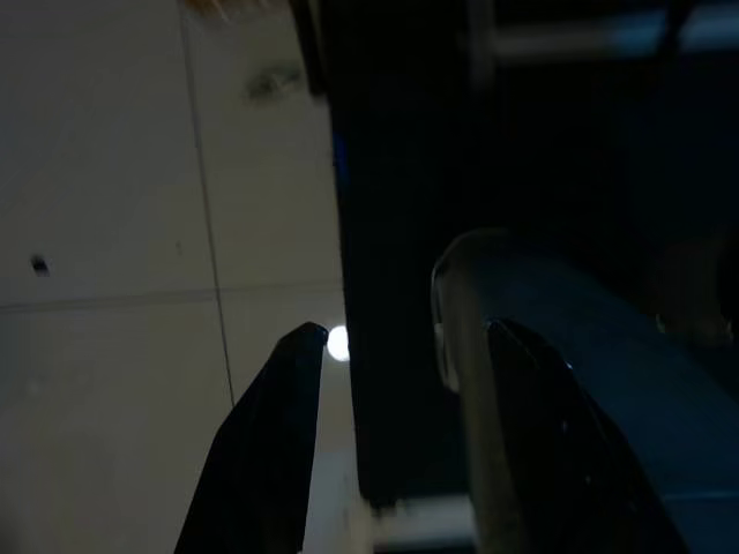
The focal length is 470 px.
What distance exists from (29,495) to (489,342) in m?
0.986

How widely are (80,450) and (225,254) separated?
43.0 cm

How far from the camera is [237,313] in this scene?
703mm

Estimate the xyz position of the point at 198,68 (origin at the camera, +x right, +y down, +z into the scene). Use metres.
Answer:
(-0.246, -0.281, 0.670)

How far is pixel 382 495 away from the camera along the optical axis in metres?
0.679

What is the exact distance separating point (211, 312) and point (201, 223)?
0.134m

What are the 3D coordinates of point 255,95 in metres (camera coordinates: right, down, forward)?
(-0.161, -0.239, 0.658)

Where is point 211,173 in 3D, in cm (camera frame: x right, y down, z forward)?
(-23.2, -13.6, 68.7)

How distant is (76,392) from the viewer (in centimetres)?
77.3

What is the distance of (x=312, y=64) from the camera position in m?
0.629

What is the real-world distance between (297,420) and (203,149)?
67.4 centimetres

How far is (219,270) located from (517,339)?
2.163ft

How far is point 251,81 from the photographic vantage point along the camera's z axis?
0.657m

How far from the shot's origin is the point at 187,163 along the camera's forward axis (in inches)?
27.30

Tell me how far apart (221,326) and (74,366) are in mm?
275

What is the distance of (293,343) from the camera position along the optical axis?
0.096m

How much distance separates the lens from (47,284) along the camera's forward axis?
76.5cm

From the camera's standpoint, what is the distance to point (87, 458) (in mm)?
780
